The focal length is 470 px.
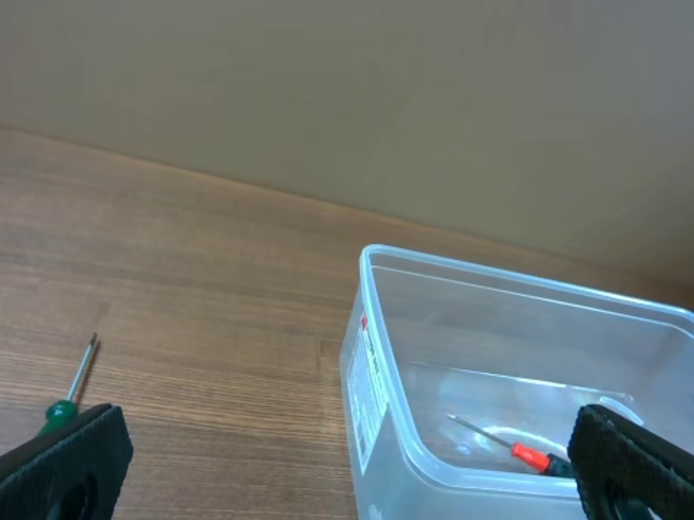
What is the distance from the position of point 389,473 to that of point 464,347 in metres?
0.19

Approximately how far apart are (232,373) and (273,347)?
0.139 feet

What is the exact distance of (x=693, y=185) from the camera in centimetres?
66.4

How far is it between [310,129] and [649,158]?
46.6 centimetres

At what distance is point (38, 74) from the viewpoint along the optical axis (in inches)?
20.28

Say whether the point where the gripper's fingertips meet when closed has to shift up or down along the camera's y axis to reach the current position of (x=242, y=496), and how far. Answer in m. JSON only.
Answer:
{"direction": "down", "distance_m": 0.094}

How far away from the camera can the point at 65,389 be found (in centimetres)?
27.8

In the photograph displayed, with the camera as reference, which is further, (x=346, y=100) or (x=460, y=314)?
(x=346, y=100)

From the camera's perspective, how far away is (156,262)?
407 millimetres

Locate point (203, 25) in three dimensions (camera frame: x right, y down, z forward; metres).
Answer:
(-0.155, -0.253, 0.505)

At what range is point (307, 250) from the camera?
499 mm

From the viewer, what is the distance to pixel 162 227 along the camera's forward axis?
45.7 cm

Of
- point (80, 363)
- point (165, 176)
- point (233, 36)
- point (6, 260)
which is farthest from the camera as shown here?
point (165, 176)

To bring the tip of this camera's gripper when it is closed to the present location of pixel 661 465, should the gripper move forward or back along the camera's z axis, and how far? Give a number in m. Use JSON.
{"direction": "back", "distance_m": 0.027}

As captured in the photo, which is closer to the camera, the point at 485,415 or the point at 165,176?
the point at 485,415

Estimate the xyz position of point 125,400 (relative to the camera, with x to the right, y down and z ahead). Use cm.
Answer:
(-13.4, 8.5, 28.3)

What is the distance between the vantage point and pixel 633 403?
1.402 ft

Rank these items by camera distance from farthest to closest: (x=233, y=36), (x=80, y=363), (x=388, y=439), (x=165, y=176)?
(x=165, y=176), (x=233, y=36), (x=80, y=363), (x=388, y=439)

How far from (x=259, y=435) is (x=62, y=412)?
109 mm

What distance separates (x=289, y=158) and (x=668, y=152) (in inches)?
20.33

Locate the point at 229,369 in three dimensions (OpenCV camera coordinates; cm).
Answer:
(-8.2, 7.6, 32.7)

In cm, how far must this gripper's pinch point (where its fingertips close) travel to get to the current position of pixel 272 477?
19.9

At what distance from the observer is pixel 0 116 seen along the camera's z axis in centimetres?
53.4

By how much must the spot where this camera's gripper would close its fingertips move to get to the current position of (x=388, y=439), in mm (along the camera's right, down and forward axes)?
(19, 50, 123)

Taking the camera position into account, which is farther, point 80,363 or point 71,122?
point 71,122

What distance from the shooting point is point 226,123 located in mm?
561

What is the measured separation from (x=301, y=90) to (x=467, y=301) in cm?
33.0
